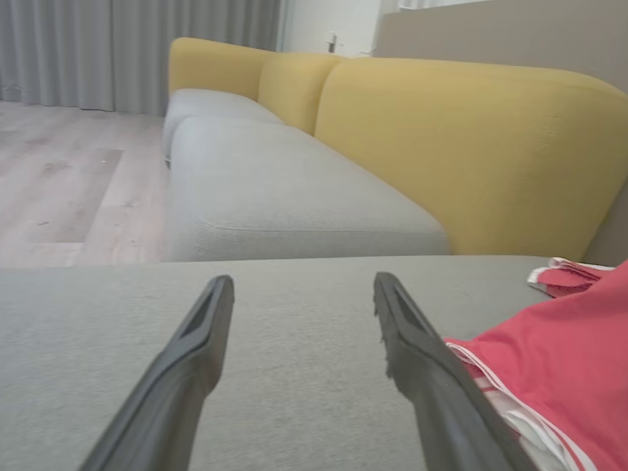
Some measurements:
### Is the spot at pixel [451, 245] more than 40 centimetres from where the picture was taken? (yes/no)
yes

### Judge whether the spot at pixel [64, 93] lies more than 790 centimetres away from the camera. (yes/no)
no

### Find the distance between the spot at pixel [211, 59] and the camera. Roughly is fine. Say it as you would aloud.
two hundred sixty-six centimetres

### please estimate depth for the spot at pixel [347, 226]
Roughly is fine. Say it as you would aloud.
seventy centimetres

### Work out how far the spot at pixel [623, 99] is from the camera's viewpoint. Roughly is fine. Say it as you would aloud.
seventy-two centimetres

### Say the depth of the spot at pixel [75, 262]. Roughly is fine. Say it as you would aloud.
one hundred two centimetres

